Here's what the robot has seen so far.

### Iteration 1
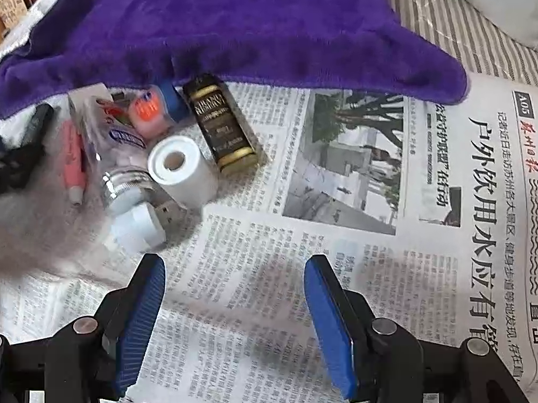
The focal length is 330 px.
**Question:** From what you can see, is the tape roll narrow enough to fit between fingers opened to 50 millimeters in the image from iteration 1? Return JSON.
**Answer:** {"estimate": true}

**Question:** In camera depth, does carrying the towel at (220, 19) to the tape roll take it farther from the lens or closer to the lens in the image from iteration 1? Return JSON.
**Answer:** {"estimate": "closer"}


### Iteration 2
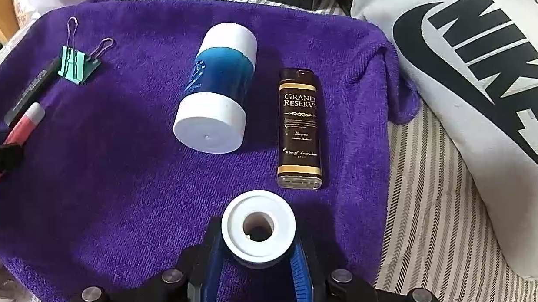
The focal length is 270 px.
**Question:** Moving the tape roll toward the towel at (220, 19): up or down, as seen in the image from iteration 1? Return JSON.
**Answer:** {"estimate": "up"}

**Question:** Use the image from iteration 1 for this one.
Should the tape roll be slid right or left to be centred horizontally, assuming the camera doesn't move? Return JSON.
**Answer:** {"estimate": "right"}

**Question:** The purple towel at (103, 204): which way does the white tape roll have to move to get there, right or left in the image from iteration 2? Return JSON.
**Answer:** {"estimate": "left"}

